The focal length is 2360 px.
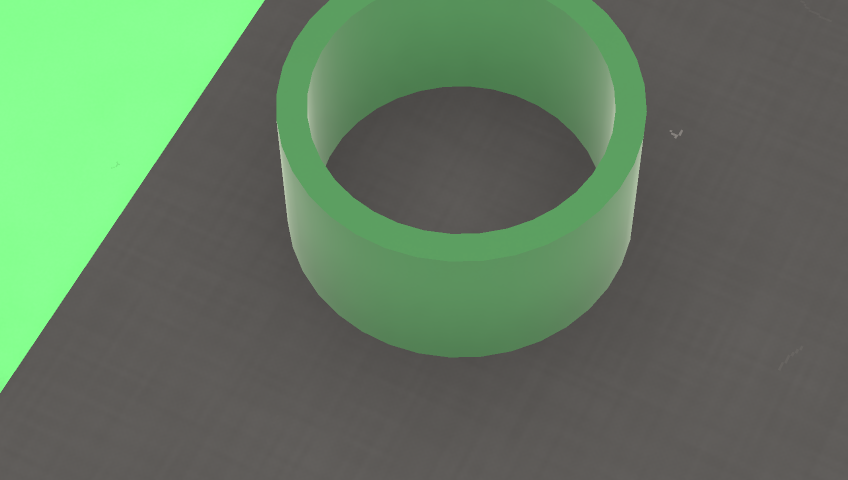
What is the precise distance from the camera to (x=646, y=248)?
0.616 metres

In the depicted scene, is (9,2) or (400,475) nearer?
(400,475)

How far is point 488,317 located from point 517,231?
0.030 metres

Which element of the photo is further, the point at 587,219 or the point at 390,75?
the point at 390,75

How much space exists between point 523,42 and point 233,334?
10.7 cm

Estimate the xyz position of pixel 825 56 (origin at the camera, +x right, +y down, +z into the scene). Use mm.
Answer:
(110, -50, 646)

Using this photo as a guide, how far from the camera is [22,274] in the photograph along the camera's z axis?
2.016 ft

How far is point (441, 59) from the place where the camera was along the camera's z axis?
631mm

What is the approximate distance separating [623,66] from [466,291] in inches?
2.75

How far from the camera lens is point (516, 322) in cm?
58.8

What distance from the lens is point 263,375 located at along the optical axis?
1.960 feet

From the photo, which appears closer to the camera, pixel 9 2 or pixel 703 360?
pixel 703 360

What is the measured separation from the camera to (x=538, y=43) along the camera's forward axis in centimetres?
61.5

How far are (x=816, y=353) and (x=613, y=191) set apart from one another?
0.074 metres

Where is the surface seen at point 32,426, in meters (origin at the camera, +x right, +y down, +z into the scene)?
(-0.098, 0.047, 0.590)

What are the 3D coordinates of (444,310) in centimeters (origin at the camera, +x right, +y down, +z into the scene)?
(0.5, 1.7, 57.9)

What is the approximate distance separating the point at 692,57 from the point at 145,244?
0.158 metres

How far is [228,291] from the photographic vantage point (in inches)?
24.01

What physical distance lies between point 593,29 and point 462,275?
75 millimetres

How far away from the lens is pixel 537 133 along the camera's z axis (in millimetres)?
634

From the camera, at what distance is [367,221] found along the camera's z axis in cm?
56.4
